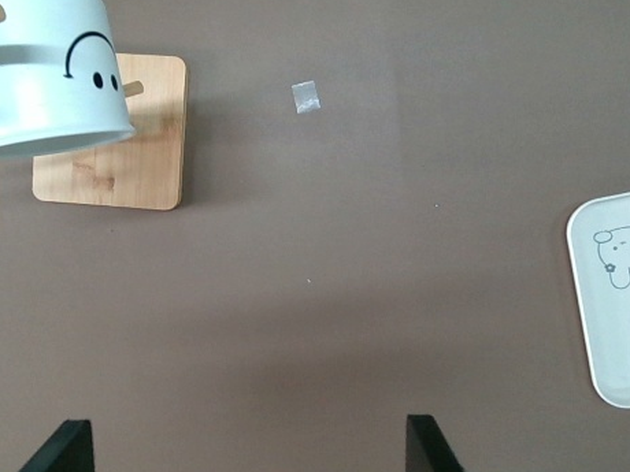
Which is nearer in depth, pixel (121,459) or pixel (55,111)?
Pixel (55,111).

